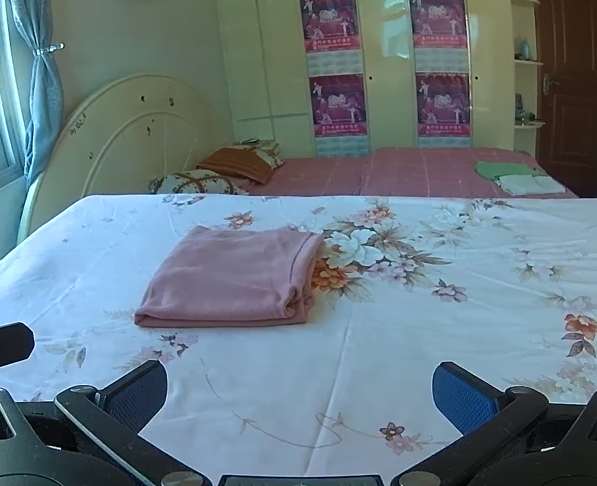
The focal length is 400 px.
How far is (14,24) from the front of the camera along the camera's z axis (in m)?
0.983

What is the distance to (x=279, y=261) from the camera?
24.43 inches

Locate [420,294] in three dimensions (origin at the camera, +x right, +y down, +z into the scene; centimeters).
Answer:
(16.9, 7.1, 54.6)

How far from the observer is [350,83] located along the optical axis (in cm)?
264.1

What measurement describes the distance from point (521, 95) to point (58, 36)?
3103mm

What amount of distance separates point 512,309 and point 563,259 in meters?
0.192

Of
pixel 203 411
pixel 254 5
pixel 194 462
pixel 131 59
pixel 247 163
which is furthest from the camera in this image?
pixel 254 5

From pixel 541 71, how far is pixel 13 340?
353.0cm

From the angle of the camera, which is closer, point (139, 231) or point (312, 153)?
point (139, 231)

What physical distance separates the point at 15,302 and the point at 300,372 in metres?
0.546

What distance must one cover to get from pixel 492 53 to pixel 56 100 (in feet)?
8.452

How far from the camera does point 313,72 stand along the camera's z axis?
2651 millimetres

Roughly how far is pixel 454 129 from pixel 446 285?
2409mm

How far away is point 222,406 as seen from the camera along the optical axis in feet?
1.315

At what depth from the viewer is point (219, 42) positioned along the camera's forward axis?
2577mm

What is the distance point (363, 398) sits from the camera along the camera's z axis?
39.2cm

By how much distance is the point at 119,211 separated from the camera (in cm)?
94.7

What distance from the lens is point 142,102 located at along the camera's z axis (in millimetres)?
1719

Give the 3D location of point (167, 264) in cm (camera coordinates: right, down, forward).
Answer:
(-20.8, 3.2, 62.5)

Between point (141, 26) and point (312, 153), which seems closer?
point (141, 26)

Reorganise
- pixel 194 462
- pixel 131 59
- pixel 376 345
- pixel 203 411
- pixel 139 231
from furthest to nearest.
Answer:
pixel 131 59
pixel 139 231
pixel 376 345
pixel 203 411
pixel 194 462

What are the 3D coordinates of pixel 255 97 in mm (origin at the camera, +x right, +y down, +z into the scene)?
(-304, -1045, 2785)
